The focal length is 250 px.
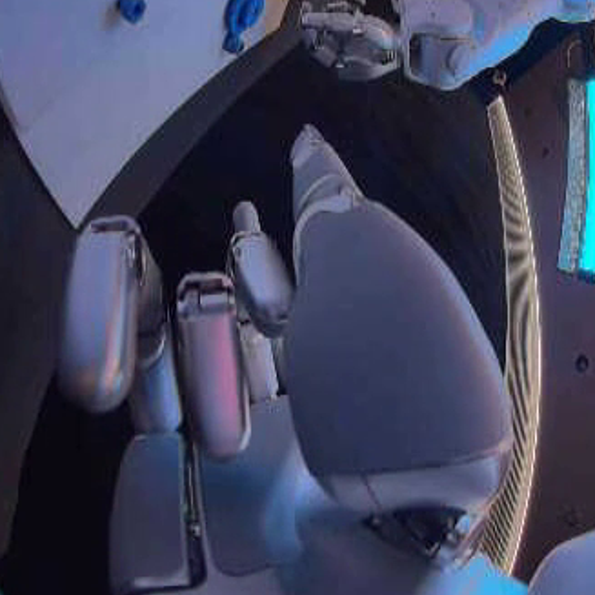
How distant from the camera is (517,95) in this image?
155.5cm

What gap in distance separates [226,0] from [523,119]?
2805mm

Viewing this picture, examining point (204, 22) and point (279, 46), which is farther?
point (279, 46)

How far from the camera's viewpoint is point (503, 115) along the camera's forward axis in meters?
1.674

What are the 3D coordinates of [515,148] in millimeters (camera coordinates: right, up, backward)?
(1950, 995, -1457)

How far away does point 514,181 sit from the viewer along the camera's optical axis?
1.394m

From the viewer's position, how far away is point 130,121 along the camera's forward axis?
0.532 ft

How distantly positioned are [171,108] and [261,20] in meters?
0.170

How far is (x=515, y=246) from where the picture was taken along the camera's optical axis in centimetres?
123.9

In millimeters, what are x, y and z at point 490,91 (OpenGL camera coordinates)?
(2247, 1843, -1851)

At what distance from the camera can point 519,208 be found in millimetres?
1290

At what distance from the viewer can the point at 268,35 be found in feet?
1.002

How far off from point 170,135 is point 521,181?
2.278 m

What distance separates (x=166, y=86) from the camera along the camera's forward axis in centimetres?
17.9

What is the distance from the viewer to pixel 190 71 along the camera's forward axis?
0.648 ft

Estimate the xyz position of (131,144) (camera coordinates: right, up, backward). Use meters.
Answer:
(-0.162, 0.110, -0.186)

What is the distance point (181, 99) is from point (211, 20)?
0.254ft

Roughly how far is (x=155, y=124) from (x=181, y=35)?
80 mm

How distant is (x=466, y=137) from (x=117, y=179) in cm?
209.2
